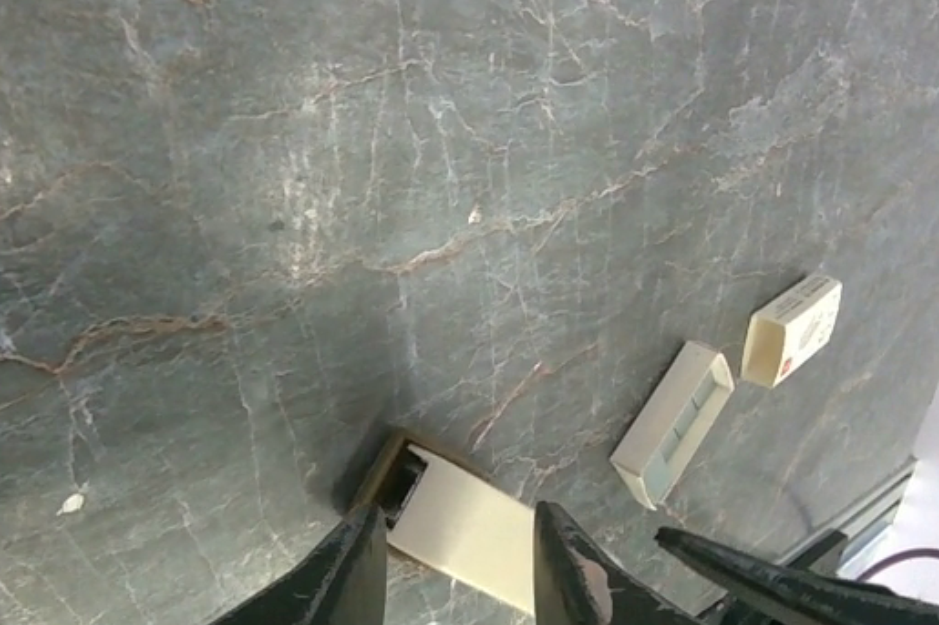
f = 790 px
the small box at (x=794, y=319) distance to camera:
32 cm.
the small box at (x=794, y=319) offset from gripper (L/R):
14 cm to the right.
